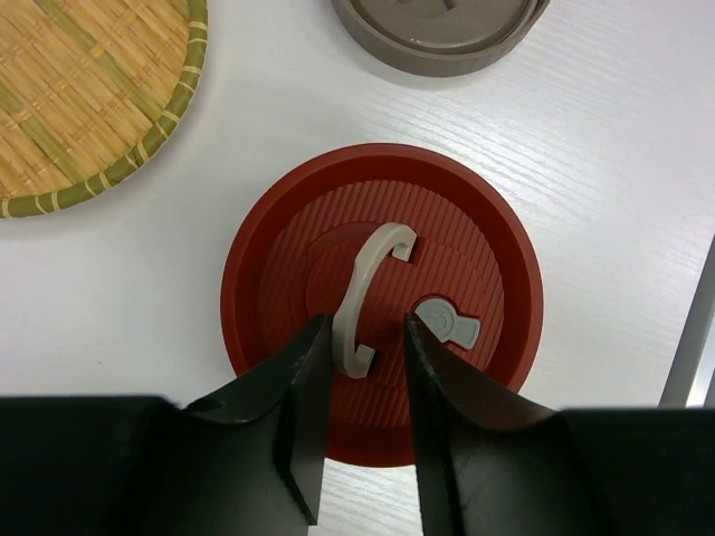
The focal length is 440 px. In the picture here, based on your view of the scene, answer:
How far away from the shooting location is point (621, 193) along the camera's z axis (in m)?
0.226

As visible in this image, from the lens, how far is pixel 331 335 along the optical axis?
0.452 feet

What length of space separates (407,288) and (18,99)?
203 mm

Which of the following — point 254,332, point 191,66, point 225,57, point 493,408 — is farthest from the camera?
point 225,57

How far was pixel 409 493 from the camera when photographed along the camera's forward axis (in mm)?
213

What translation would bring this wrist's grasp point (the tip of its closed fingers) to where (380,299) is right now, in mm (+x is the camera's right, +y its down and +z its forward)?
(5, -8, 4)

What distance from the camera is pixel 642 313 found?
22.4 centimetres

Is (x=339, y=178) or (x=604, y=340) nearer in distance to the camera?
(x=339, y=178)

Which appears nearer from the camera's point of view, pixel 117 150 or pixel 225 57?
pixel 117 150

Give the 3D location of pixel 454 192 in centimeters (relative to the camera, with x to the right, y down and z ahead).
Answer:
(3.3, -2.8, 15.8)

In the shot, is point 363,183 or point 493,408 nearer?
point 493,408

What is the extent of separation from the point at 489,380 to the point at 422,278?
0.069 meters

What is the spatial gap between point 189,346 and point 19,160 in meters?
0.115

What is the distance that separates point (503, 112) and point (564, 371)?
0.448ft

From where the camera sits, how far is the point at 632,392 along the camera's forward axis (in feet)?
0.726

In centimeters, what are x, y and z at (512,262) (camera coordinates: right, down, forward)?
(5.4, -0.2, 15.8)

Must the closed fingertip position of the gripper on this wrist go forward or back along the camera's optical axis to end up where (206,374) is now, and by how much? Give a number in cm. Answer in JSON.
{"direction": "forward", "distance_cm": 6.1}

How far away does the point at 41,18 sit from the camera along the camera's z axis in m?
0.206

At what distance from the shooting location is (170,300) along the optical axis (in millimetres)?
211

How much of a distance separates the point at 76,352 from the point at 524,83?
0.859ft

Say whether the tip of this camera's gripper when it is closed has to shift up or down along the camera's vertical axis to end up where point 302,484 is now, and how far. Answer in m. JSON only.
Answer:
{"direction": "down", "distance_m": 0.021}

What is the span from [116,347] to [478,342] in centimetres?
16.9

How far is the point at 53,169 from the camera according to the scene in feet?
0.645

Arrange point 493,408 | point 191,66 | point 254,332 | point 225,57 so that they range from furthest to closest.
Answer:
point 225,57 > point 191,66 > point 254,332 > point 493,408

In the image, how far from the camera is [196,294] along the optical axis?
0.212m

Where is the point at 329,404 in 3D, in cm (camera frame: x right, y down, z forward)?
(-1.0, 3.9, 12.5)

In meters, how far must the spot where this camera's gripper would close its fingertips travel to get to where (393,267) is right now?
0.022
